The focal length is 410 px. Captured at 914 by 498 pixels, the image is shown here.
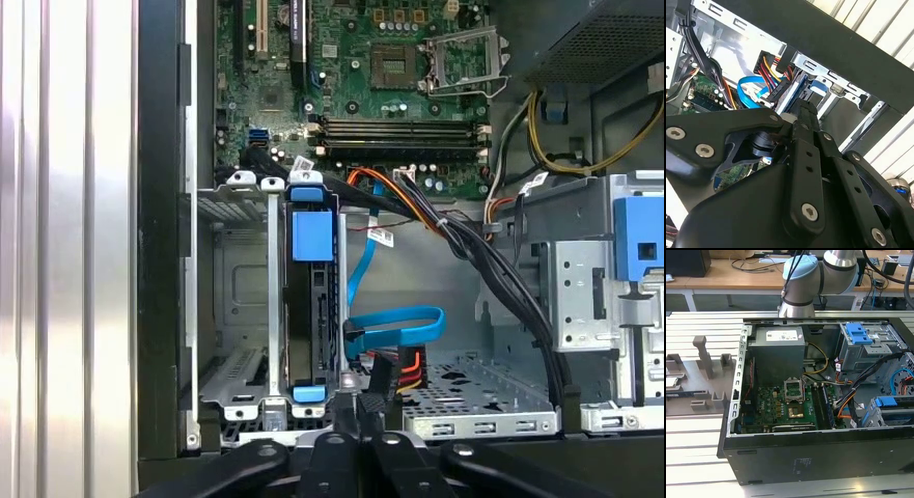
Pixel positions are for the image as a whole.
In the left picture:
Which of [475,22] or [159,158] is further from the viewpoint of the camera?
[475,22]

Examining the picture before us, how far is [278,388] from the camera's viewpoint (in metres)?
0.218

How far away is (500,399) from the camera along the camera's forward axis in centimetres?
26.8

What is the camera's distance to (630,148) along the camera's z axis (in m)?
0.320

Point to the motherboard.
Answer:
[354,82]

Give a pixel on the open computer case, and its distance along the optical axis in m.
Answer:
[163, 259], 0.197 m

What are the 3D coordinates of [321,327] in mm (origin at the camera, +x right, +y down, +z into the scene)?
(-5, 39, 223)

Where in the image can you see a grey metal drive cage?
(241, 300)

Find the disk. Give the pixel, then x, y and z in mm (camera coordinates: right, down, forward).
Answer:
(311, 311), at (-10, 31, 223)

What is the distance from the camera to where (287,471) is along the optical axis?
0.349 ft

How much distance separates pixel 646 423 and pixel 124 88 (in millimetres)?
457

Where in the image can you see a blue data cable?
(400, 327)

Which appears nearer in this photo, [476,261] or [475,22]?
[476,261]

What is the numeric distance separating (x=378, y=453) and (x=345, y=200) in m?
0.218

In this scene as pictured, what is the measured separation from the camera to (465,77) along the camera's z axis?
1.175 ft

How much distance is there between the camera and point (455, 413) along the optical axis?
22.0 centimetres

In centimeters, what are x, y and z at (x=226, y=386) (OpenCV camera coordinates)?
(-6.1, 7.7, 24.0)

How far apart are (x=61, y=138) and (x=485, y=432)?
0.407m

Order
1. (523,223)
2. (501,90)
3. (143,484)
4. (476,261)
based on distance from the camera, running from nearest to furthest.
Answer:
(143,484) < (476,261) < (523,223) < (501,90)

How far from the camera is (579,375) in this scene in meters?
0.252

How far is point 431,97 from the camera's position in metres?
0.370
